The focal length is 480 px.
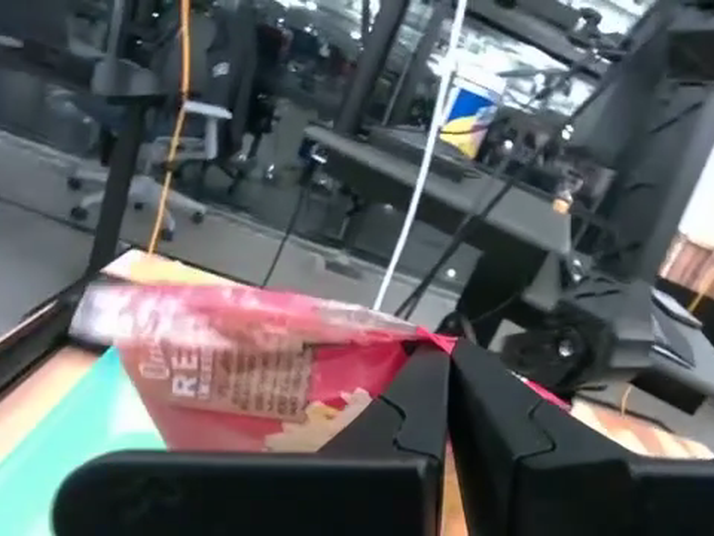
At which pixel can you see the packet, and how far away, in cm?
(237, 364), 10.5 cm

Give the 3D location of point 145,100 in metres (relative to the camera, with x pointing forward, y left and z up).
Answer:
(1.634, 0.690, 0.548)

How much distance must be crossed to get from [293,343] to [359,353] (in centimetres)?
1.4

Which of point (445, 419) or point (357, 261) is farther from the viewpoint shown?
point (357, 261)

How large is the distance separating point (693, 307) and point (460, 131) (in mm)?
2885

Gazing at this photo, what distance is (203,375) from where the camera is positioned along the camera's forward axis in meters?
0.11

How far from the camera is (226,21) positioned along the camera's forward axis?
2487 mm

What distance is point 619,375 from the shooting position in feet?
1.13

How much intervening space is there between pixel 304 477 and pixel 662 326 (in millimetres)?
819

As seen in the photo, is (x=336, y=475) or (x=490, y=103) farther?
(x=490, y=103)

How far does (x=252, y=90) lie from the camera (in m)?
2.73

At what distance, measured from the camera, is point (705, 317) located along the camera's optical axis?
3024 mm

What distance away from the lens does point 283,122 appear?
3.09 meters

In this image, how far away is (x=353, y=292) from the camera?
2775 mm

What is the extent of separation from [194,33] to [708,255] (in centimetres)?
329.9

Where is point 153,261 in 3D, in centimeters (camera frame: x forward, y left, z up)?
(50.0, 20.3, 0.7)

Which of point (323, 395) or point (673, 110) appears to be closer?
point (323, 395)

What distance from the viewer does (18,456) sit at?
207mm
